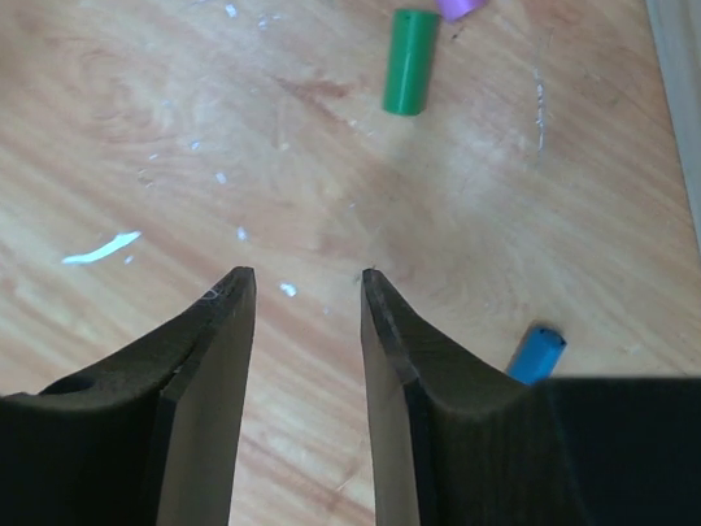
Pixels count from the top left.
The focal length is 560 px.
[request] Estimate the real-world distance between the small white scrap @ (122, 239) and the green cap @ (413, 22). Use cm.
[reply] 13 cm
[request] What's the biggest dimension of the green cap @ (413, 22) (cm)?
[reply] 3 cm
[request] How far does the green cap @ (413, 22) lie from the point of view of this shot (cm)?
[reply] 16 cm
